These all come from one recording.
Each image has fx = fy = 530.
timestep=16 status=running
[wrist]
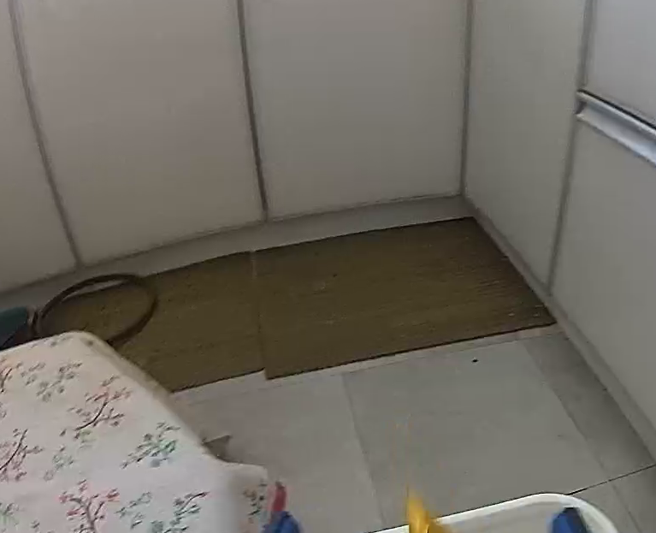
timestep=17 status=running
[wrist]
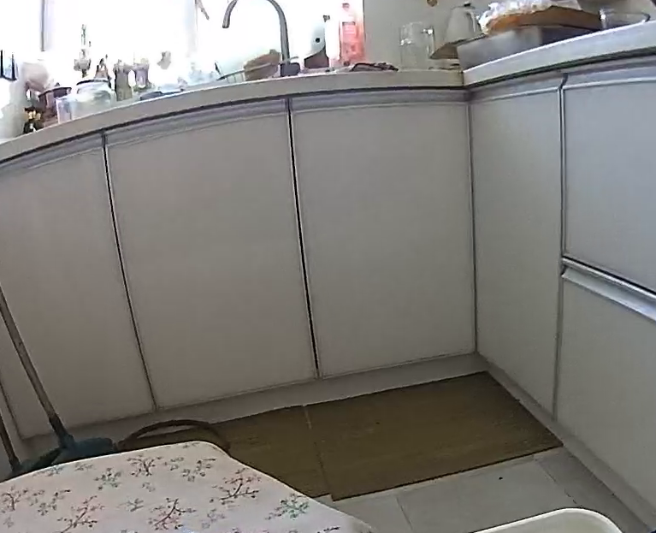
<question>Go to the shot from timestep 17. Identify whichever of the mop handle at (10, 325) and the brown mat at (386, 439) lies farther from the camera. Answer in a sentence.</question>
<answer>It would be the brown mat.</answer>
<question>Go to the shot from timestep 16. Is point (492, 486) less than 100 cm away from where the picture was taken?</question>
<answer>Yep</answer>
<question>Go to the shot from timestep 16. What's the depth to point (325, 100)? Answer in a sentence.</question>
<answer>I'd estimate 95.9 cm.</answer>
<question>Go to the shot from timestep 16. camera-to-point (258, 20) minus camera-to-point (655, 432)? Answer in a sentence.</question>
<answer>It's 34.5 cm farther away.</answer>
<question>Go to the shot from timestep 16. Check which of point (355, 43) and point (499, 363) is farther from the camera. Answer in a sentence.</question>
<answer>I think point (355, 43).</answer>
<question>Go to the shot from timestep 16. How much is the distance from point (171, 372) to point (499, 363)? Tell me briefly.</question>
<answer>Somewhere around 53.6 cm.</answer>
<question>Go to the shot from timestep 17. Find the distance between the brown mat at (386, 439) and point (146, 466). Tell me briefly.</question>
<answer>Roughly 61.8 cm in a straight line.</answer>
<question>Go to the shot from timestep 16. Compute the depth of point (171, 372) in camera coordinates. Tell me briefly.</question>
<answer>Looks like 85.0 cm.</answer>
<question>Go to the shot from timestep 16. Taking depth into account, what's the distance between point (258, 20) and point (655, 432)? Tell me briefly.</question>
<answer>88.3 cm or so.</answer>
